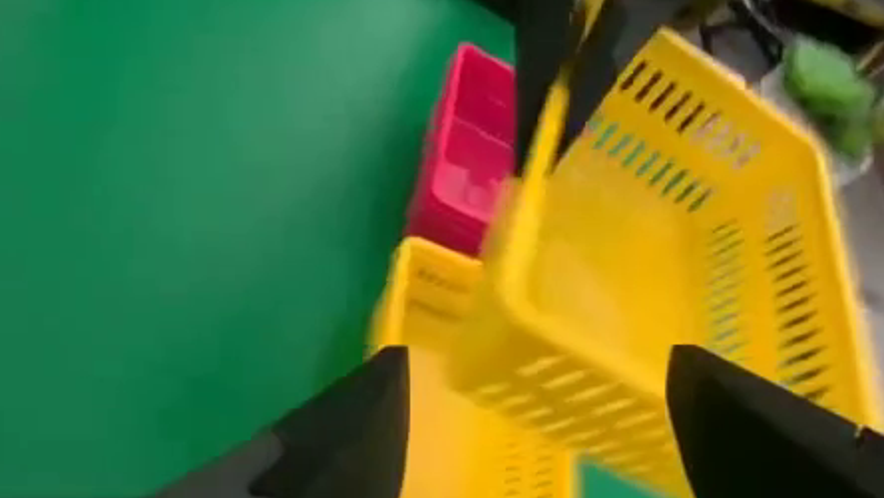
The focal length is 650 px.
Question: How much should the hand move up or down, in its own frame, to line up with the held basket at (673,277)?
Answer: Down 3.8 cm

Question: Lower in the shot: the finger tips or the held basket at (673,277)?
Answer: The finger tips

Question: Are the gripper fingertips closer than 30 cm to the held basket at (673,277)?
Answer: Yes

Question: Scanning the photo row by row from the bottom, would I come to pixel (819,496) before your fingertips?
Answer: Yes

